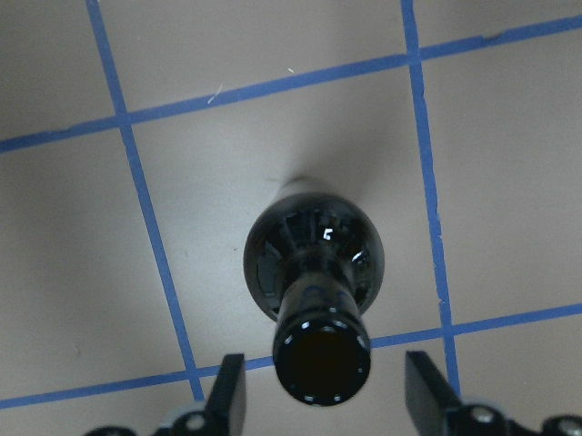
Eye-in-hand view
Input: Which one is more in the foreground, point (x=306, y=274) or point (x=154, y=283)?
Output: point (x=306, y=274)
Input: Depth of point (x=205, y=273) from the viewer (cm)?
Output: 37.6
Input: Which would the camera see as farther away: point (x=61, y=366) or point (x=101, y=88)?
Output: point (x=61, y=366)
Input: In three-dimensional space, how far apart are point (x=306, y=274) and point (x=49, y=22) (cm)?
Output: 30.7
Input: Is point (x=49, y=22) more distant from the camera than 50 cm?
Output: no
